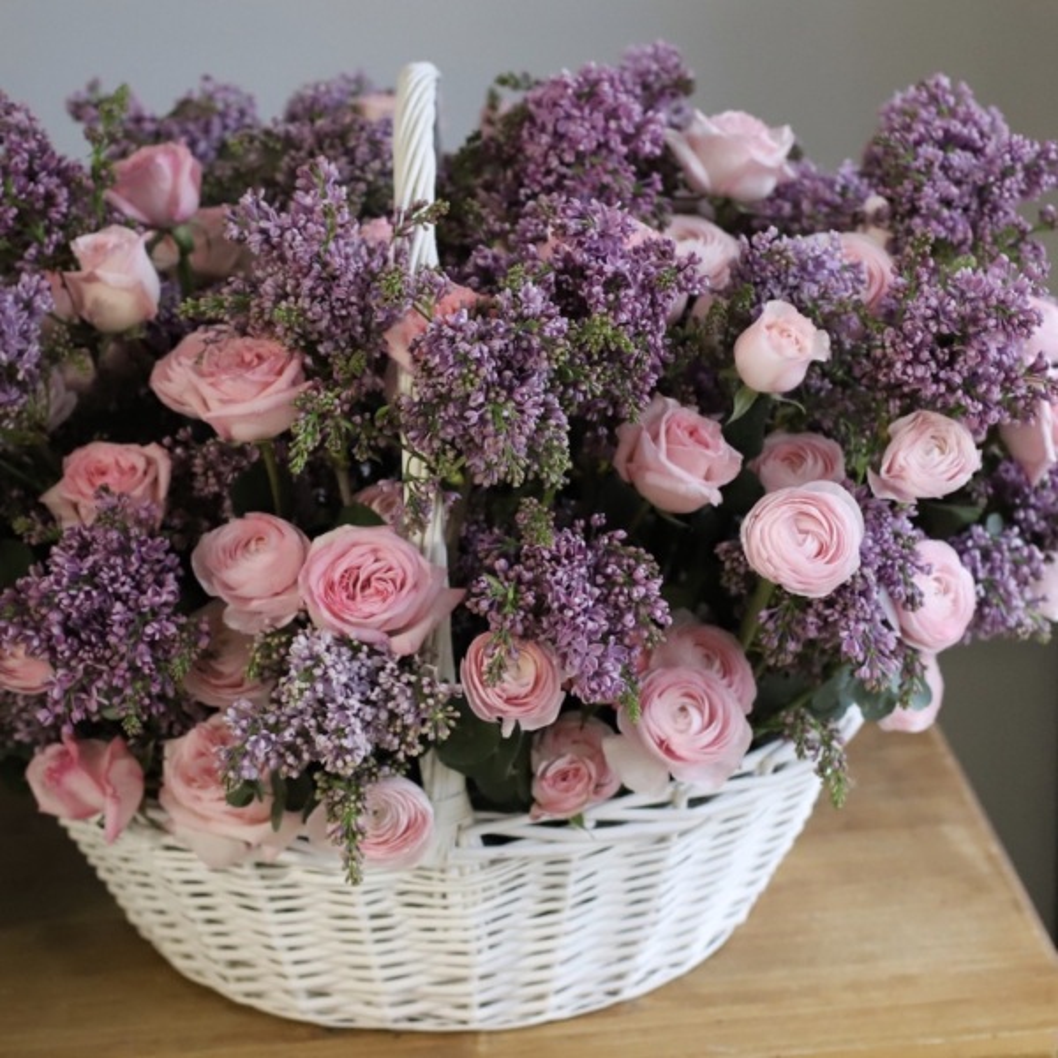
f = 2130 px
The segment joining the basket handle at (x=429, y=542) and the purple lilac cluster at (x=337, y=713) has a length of 110 millimeters.
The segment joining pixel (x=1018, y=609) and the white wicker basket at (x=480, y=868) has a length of 339 millimeters.
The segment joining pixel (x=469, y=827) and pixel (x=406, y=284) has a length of 303 millimeters.
